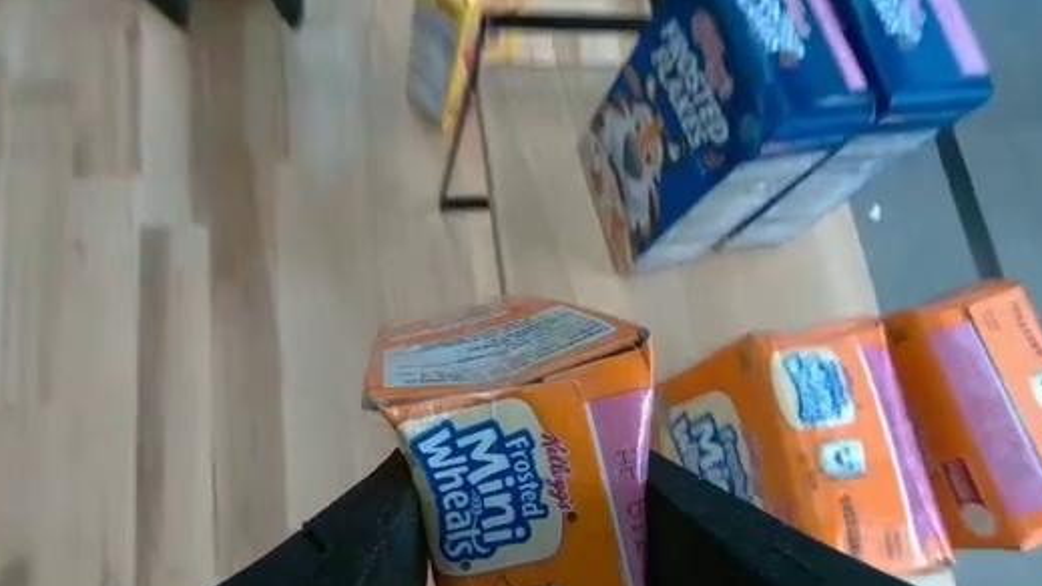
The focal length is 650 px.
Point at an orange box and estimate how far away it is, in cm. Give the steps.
Position in the image: (1004, 428)
Edges: (957, 293), (1041, 543)
Apparent size = √((1041 − 957)² + (543 − 293)²) = 264 px
True size ≈ 7.2 cm
Depth = focal length × true size / apparent size = 650 × 7.2 / 264 = 17.7 cm
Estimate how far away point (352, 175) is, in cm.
46.9
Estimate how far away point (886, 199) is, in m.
1.675
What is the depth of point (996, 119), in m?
1.816
